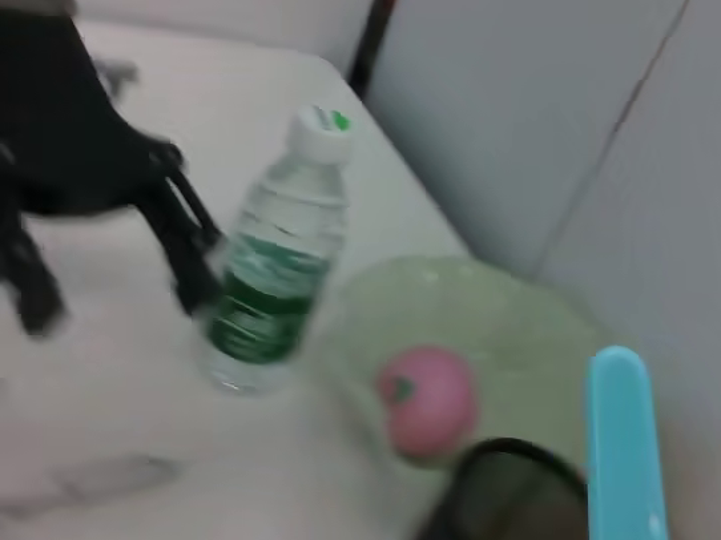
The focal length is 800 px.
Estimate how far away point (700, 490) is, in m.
0.524
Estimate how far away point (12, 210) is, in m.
0.304
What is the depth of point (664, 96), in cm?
55.8
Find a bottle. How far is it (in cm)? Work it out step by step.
Pixel: (288, 241)
Edge pixels: (236, 230), (327, 269)
Span in pixels = √((327 - 236)² + (269 - 230)²) = 99 px
True span ≈ 5.3 cm
Distance from the camera = focal length × true span / span in pixels = 800 × 5.3 / 99 = 42.8 cm
